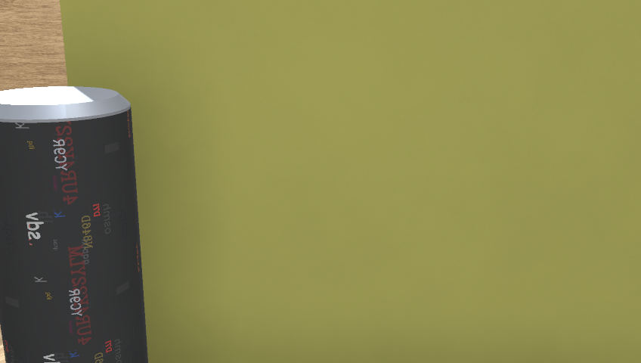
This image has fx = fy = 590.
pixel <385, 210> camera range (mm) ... 254
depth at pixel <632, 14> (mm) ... 226
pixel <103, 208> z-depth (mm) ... 208
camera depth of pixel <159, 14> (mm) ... 235
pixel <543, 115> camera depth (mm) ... 239
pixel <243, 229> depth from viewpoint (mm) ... 260
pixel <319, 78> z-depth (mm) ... 239
